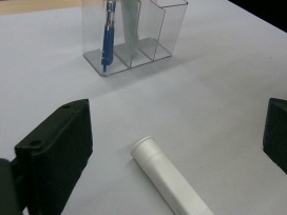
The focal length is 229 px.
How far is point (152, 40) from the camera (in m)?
0.306
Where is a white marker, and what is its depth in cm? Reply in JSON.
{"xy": [172, 182], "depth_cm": 18.5}
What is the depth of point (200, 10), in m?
0.534
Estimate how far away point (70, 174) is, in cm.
7.5
